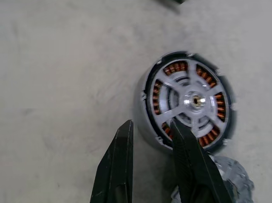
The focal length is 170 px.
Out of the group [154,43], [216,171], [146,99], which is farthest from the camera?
[154,43]

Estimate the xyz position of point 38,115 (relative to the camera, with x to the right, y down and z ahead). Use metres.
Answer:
(-0.067, 0.010, 0.117)

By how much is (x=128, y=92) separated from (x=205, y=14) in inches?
6.01

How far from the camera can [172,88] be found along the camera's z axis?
5.31 inches

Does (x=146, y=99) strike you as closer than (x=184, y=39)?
Yes

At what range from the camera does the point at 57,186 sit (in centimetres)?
10.9

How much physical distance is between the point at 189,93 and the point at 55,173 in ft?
0.374

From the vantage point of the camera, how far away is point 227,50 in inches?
8.11

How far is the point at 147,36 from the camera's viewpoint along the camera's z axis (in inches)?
6.66

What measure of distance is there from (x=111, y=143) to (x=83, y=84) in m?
0.071

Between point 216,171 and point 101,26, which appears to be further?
point 101,26

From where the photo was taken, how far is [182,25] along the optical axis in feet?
0.626

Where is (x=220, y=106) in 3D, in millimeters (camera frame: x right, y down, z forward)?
(76, 5, 146)

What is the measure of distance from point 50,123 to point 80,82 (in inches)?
1.51

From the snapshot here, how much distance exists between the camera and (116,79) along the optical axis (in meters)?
0.145

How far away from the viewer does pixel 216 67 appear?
0.505 ft

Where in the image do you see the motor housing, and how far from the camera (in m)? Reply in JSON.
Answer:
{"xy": [187, 103], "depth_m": 0.132}

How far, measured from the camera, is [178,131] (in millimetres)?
87
